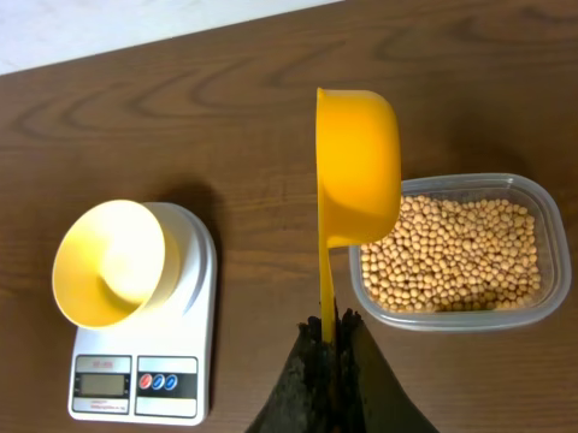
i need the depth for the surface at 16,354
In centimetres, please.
47.6 cm
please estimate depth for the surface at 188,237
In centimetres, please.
40.6 cm
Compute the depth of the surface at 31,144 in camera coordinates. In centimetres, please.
58.0 cm
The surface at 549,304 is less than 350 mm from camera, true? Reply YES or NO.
YES
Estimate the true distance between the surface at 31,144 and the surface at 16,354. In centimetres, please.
28.5 cm
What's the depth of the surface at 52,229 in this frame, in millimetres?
520 mm
